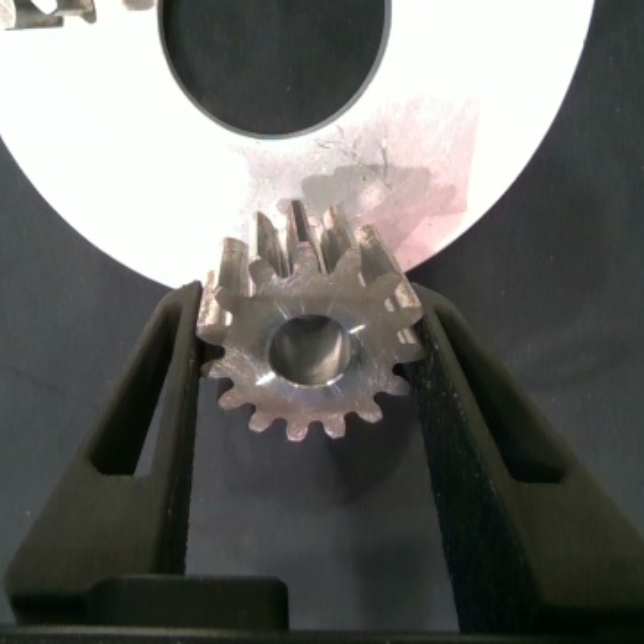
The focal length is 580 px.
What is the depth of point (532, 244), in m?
0.156
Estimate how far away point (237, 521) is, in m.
0.202
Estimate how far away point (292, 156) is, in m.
0.140
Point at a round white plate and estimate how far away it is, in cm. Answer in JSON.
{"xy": [111, 161], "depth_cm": 14.0}
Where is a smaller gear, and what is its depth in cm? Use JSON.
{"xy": [306, 349], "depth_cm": 10.9}
